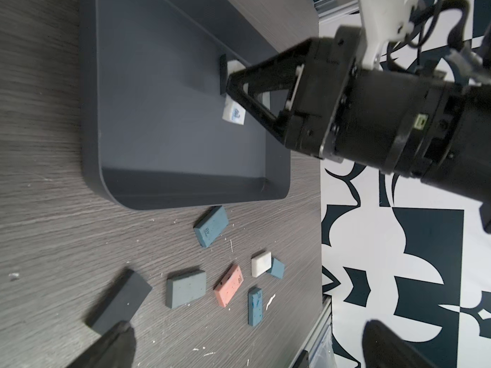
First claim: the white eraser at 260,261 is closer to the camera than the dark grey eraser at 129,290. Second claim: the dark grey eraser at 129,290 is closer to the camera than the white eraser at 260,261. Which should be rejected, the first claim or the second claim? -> the first claim
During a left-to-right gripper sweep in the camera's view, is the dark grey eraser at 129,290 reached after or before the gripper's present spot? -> before
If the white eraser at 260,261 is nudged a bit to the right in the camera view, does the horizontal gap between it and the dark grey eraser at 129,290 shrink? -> no
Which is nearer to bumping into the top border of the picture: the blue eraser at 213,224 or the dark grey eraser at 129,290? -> the blue eraser
